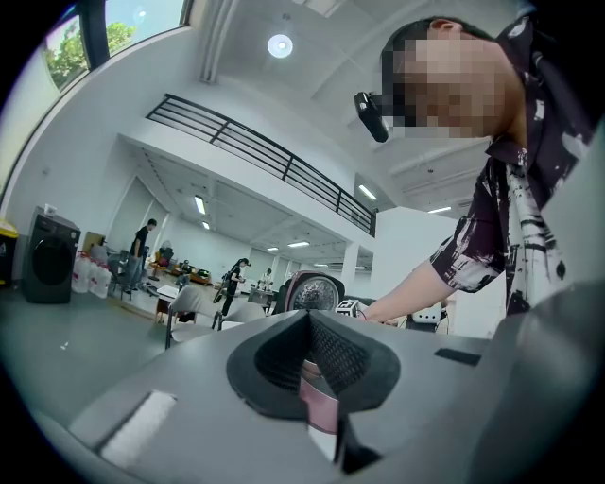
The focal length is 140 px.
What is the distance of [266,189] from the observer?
2.372 metres

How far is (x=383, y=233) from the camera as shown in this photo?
152.78 inches

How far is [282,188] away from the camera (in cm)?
254.2

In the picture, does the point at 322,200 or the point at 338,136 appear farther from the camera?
the point at 338,136

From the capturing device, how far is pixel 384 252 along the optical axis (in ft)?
11.865

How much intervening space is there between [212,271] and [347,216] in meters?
6.026

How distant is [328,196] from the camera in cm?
346.5

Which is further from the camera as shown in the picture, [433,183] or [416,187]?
[416,187]

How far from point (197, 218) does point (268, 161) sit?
183.83 inches

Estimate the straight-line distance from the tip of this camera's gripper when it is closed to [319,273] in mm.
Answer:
468

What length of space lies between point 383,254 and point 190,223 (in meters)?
7.464

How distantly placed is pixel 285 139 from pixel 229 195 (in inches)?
72.86

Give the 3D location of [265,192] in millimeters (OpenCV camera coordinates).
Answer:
(-682, -833, 2362)

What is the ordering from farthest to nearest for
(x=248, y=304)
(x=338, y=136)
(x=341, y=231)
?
(x=338, y=136) > (x=341, y=231) > (x=248, y=304)

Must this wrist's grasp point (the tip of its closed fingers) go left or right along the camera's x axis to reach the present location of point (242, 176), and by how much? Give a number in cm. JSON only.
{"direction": "left", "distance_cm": 104.4}

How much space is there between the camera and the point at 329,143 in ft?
12.056

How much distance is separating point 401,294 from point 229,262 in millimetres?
6915

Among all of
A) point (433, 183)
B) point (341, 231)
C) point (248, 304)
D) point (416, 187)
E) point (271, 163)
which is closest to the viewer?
point (248, 304)

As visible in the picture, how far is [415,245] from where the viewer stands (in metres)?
2.928

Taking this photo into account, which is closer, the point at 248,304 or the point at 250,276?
the point at 248,304

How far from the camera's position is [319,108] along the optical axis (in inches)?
137.49

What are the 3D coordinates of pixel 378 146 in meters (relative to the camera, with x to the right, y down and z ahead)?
(2.761, -3.487, 4.426)

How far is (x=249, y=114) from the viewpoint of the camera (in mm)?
2466

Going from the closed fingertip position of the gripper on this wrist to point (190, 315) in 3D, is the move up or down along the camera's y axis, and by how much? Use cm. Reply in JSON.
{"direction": "down", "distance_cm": 105.6}

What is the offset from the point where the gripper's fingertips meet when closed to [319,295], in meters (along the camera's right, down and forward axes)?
(0.056, 0.177, 0.461)

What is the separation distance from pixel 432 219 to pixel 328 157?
124.54 inches

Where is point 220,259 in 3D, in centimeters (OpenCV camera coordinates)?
(-380.2, 87.6, 591.9)
